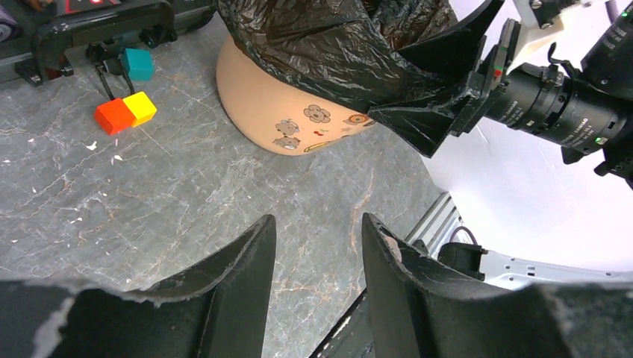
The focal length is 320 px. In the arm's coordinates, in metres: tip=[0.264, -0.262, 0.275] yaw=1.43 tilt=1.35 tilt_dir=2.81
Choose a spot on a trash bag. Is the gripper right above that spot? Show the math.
Trash bag: pixel (324, 44)
Where the gripper would land: (158, 274)
Offset right in the picture ≈ 0.052 m
Offset up in the picture ≈ 0.183 m
Picture right, in the arm's axes = (cos(yaw), sin(yaw)) = (cos(1.43), sin(1.43)) = (0.140, 0.990)
Picture up, in the arm's axes = (-sin(yaw), cos(yaw)) = (-0.990, 0.140)
Move = offset right × picture right + offset up × picture up = 0.052 × (0.140, 0.990) + 0.183 × (-0.990, 0.140) = (-0.174, 0.077) m
New position = tip + move = (0.264, -0.262) + (-0.174, 0.077) = (0.090, -0.185) m
Distance to move = √((-0.174)² + 0.077²) = 0.190 m
Lined up (within 0.02 m)? 0.190 ≥ 0.02, so no
